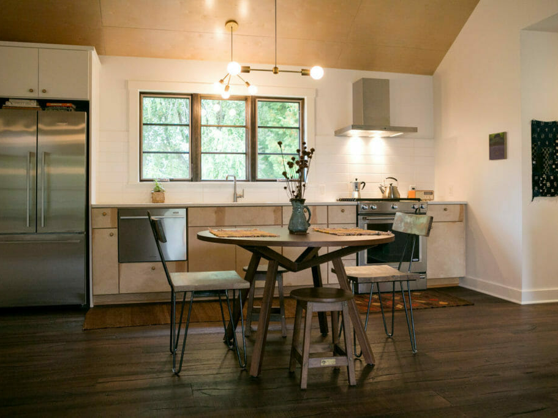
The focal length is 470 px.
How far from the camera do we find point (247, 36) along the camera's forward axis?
16.0 feet

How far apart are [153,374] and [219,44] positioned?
11.5ft

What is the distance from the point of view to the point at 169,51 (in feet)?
16.2

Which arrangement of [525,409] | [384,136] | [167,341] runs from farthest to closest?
1. [384,136]
2. [167,341]
3. [525,409]

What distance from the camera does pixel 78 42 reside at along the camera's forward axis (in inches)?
186

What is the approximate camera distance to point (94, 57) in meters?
4.55

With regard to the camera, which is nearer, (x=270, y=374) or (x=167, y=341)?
(x=270, y=374)

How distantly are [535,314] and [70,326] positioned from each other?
3.70 meters

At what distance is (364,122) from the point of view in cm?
525

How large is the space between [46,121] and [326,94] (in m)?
2.93

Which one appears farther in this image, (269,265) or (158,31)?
(158,31)

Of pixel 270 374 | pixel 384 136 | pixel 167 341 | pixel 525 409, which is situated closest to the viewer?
pixel 525 409

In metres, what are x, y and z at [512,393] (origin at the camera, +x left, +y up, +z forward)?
(-1.13, -0.90, 2.28)

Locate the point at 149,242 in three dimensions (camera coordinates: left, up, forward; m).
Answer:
(1.20, -0.31, 4.40)

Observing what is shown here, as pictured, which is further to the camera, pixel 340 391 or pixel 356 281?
pixel 356 281

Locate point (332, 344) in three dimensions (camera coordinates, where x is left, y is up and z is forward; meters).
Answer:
(-0.31, -0.78, 2.72)

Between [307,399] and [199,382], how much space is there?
0.59 m

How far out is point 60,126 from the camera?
4261mm

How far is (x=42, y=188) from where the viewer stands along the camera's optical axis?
4.22 meters

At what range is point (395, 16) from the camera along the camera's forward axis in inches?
193

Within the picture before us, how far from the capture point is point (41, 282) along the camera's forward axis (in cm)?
423

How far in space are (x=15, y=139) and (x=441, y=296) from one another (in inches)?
165

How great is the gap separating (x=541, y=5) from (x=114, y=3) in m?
3.77
